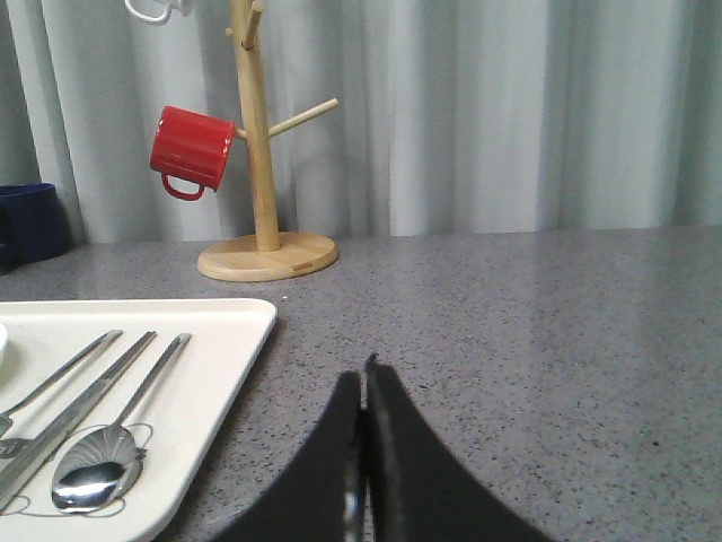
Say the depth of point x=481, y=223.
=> Approximately 0.684 metres.
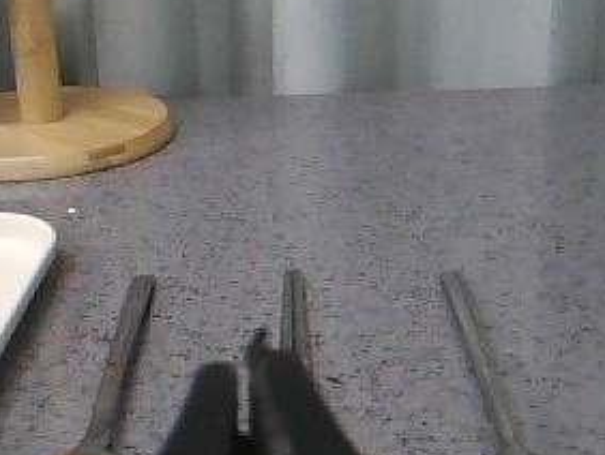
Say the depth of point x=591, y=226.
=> Approximately 0.467 metres.
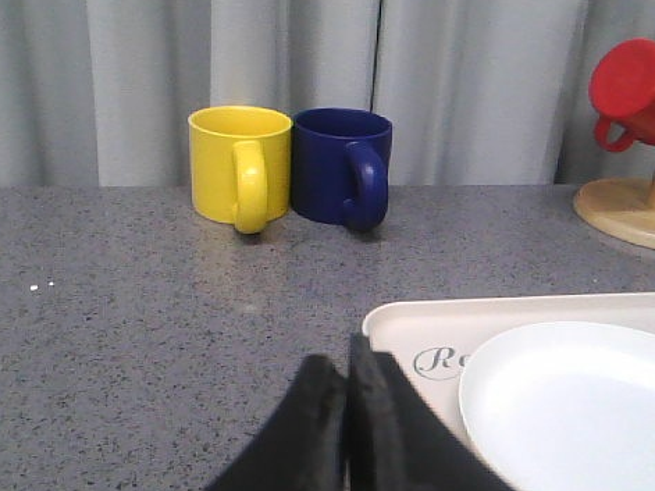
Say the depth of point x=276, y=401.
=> Approximately 0.390 metres.
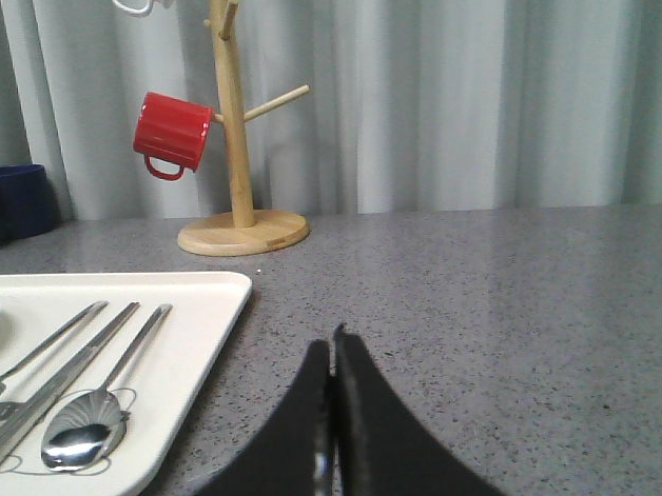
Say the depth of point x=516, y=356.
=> Approximately 0.339 metres.
